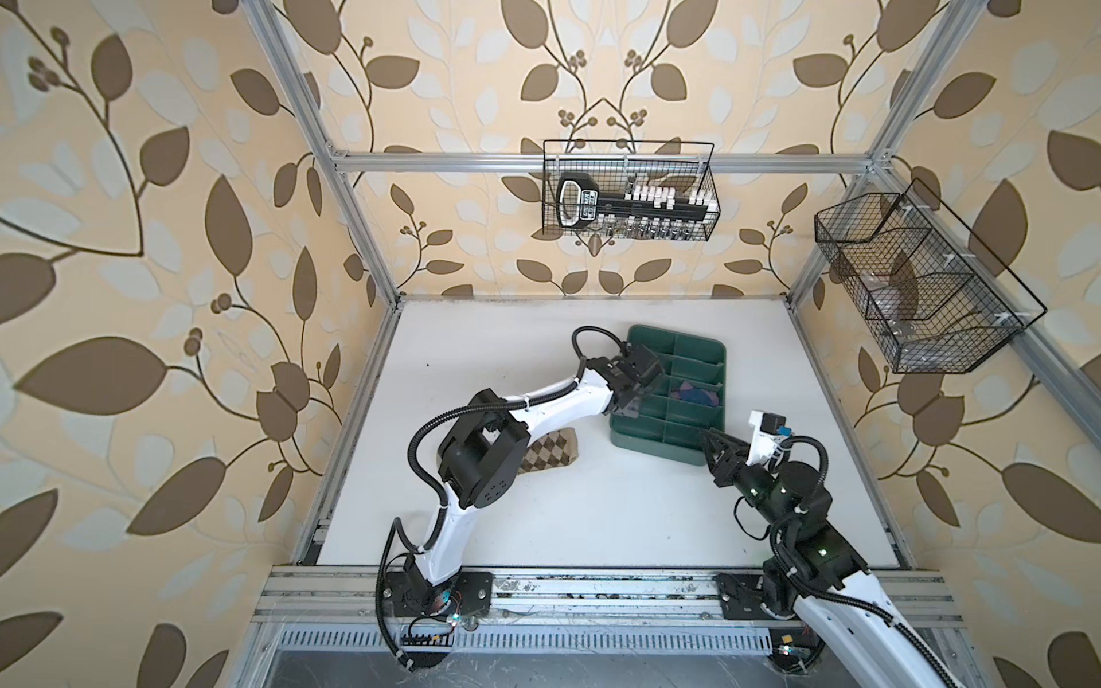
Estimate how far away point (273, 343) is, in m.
0.788
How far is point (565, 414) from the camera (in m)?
0.582
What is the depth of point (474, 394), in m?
0.540
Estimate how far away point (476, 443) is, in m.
0.550
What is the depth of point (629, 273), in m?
1.199
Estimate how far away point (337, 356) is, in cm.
100.2
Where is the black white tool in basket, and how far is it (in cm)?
(640, 211), 84.0 cm
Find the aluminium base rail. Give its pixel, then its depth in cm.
(305, 611), 74.0 cm
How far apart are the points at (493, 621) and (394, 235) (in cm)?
90.8
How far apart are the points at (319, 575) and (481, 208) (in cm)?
83.8
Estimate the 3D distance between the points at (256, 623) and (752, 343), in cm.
121.3
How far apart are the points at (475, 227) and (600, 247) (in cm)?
32.9
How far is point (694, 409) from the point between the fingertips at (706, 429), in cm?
14.1
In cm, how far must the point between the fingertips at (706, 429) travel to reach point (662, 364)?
15.6
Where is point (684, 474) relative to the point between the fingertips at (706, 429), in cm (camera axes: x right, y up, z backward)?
-0.8, -11.9, -11.3
